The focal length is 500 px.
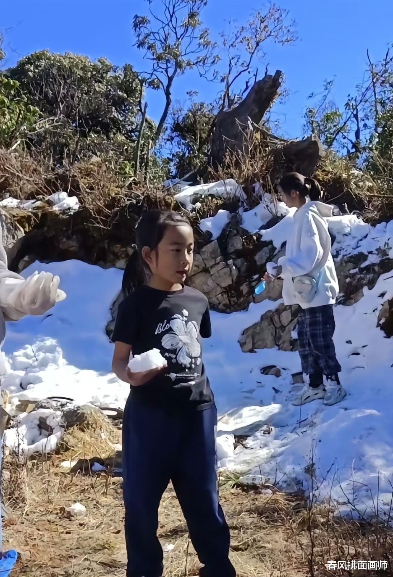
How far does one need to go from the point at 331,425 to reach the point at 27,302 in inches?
89.5

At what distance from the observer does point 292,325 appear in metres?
5.23

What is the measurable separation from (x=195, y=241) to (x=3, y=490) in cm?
407

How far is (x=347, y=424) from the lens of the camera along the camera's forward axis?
10.3 feet

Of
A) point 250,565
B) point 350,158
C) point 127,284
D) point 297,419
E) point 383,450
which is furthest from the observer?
point 350,158

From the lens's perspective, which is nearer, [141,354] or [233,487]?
[141,354]

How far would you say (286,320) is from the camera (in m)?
5.28

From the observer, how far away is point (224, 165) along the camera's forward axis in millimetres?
7742

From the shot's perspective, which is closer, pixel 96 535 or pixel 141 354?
pixel 141 354

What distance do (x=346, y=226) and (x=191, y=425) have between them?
469cm

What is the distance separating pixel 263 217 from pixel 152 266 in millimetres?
4695

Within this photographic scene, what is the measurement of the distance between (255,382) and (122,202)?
3269mm

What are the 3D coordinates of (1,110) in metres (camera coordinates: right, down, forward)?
(-3.54, -3.23, 9.13)

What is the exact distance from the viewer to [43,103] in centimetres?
1189

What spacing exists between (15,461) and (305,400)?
6.84 feet

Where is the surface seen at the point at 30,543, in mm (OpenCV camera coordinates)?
(-743, 1138, 2240)

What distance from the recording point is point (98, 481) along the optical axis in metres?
2.92

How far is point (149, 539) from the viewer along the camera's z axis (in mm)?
1604

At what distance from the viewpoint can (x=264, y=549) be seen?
2.17m

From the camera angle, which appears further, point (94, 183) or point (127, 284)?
point (94, 183)

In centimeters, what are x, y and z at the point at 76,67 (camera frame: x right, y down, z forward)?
(-300, -549, 1252)

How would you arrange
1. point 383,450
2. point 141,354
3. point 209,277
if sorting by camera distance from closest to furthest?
point 141,354
point 383,450
point 209,277

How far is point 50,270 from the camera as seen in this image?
6.59 metres
